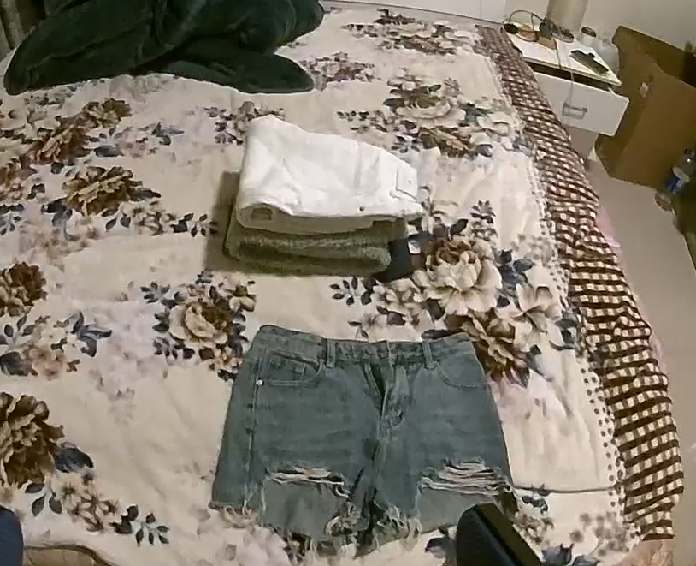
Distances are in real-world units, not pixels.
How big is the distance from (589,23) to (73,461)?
258.8cm

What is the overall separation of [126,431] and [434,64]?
144.0 cm

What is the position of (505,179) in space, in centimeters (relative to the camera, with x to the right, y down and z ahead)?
(39.4, -25.8, 124.0)

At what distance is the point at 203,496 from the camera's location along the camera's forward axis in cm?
72.1

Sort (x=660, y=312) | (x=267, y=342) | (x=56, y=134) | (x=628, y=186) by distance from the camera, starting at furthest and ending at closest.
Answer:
(x=628, y=186) → (x=660, y=312) → (x=56, y=134) → (x=267, y=342)

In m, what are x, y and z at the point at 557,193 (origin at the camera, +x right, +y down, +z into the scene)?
(0.531, -0.233, 1.238)

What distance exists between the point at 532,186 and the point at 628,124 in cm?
130.0

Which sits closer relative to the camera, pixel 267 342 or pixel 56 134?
pixel 267 342

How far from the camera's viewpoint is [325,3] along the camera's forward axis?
187.2 cm

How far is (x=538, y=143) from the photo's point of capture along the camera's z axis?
138.2 cm

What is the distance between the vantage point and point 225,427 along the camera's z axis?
2.554ft

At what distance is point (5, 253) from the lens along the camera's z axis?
0.922m

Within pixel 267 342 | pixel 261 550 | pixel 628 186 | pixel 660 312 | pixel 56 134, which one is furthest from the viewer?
pixel 628 186

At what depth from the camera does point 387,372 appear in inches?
33.80

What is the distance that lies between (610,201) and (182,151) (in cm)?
187.3

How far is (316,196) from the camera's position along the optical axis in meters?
0.890

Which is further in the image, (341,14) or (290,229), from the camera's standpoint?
(341,14)

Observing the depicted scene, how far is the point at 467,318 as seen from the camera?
37.26 inches

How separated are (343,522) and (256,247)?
50.8 cm

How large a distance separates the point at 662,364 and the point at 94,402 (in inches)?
44.06

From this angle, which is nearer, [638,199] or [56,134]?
[56,134]

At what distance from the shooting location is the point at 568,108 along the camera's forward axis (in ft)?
6.326

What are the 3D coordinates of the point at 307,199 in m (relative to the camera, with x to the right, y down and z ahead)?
(-0.066, -0.141, 0.881)
